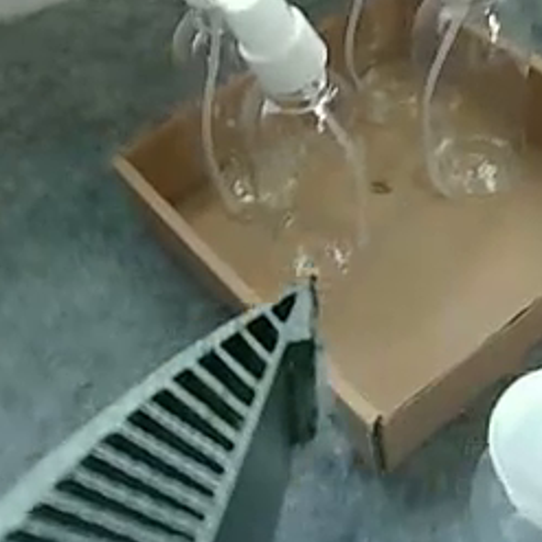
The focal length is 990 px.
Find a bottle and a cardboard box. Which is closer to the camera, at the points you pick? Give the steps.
Bottle: at (468, 29), depth ~ 33.9 cm
Cardboard box: at (464, 281), depth ~ 37.4 cm
Depths: 33.9 < 37.4
Closer to the camera: bottle
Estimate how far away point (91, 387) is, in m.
0.360
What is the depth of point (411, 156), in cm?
41.5
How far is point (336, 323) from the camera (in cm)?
36.7
